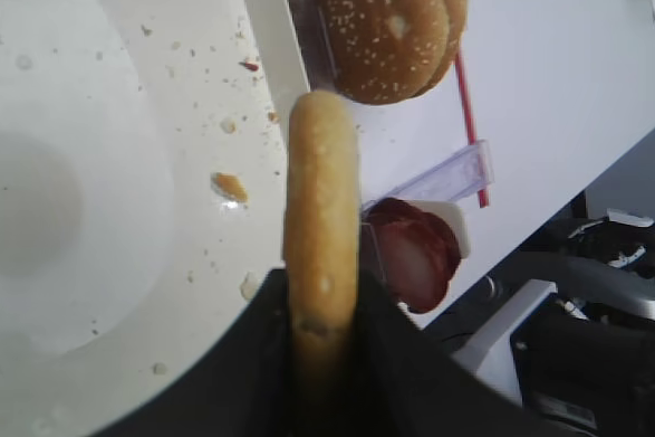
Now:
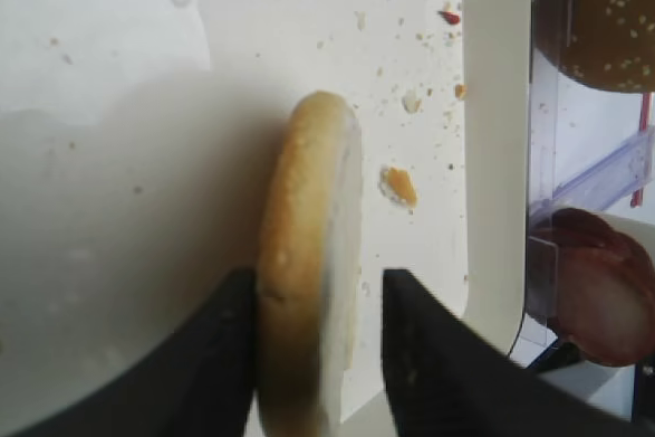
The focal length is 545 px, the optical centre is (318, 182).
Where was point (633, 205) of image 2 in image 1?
[482, 205]
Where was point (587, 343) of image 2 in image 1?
[409, 299]
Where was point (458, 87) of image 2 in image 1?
[270, 114]
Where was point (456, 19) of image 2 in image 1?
[256, 67]
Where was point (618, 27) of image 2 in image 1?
[357, 58]
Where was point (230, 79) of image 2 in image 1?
[70, 114]
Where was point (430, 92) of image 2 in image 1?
[245, 118]
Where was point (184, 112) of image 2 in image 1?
[37, 137]
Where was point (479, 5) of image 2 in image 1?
[270, 55]
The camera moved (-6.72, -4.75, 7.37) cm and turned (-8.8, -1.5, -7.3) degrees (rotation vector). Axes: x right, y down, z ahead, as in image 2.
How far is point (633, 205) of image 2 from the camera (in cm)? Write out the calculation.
Match in image 1: (482, 205)
Lens distortion: small
Without the rotation = (482, 205) rotated by (8.8, 1.5, 7.3) degrees = (499, 143)
Parallax in x = 499 − 633 = -134 px
Pixels from centre = 499 − 318 = 181 px
Depth = (focal length × move right − pixels from centre × move ahead) / parallax = (545 × (-6.72) − 181 × 7.37) / (-134) = (-3662.4 − 1333.97) / (-134) = -4996.37 / (-134) = 37.3 cm
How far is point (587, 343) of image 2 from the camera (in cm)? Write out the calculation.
Match in image 1: (409, 299)
Lens distortion: small
Without the rotation = (409, 299) rotated by (8.8, 1.5, 7.3) degrees = (411, 225)
Parallax in x = 411 − 587 = -176 px
Pixels from centre = 411 − 318 = 93 px
Depth = (focal length × move right − pixels from centre × move ahead) / parallax = (545 × (-6.72) − 93 × 7.37) / (-176) = (-3662.4 − 685.41) / (-176) = -4347.81 / (-176) = 24.7 cm
